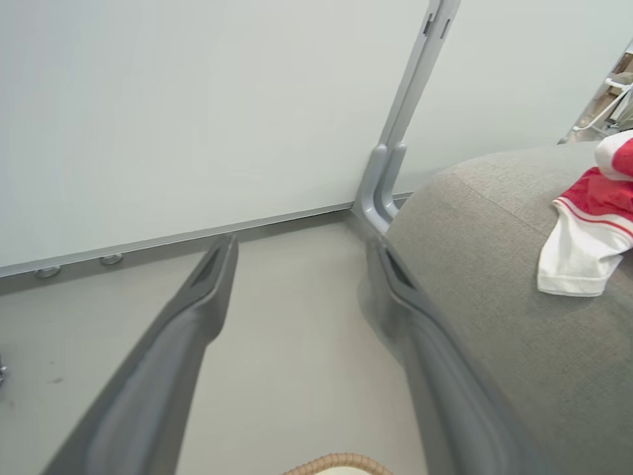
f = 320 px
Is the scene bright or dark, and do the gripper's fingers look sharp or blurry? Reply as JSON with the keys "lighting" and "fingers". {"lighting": "bright", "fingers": "blurry"}
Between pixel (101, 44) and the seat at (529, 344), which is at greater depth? In this photo, of pixel (101, 44) and the seat at (529, 344), the more distant one is the seat at (529, 344).
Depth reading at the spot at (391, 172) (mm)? The estimated depth of the spot at (391, 172) from the camera is 822 mm.
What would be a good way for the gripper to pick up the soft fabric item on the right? Pinch a fold and lift gently
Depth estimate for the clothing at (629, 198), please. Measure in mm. The depth at the clothing at (629, 198) is 337 mm.
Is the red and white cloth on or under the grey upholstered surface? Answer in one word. On
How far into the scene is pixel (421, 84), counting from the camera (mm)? By my estimate, pixel (421, 84) is 691 mm from the camera.
